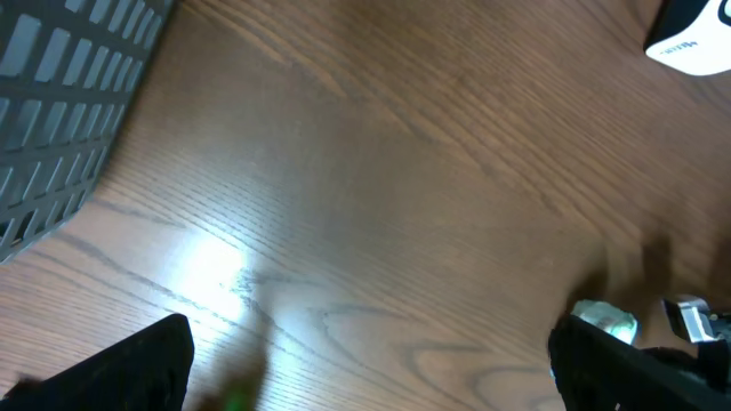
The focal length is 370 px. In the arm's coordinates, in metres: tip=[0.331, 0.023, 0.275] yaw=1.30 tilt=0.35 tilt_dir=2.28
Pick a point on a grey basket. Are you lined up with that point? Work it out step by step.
Grey basket: at (57, 103)
Going straight down, the gripper lands at: (310, 192)
Offset right in the picture ≈ -0.142 m
Offset up in the picture ≈ 0.070 m
Picture right, in the arm's axes = (cos(yaw), sin(yaw)) = (cos(1.30), sin(1.30)) = (0.267, 0.964)
Picture up, in the arm's axes = (-sin(yaw), cos(yaw)) = (-0.964, 0.267)
Move = offset right × picture right + offset up × picture up = -0.142 × (0.267, 0.964) + 0.070 × (-0.964, 0.267) = (-0.105, -0.118) m
New position = tip + move = (0.331, 0.023) + (-0.105, -0.118) = (0.226, -0.095) m
Distance to move = √((-0.105)² + (-0.118)²) = 0.158 m
Lined up (within 0.02 m)? 0.158 ≥ 0.02, so no
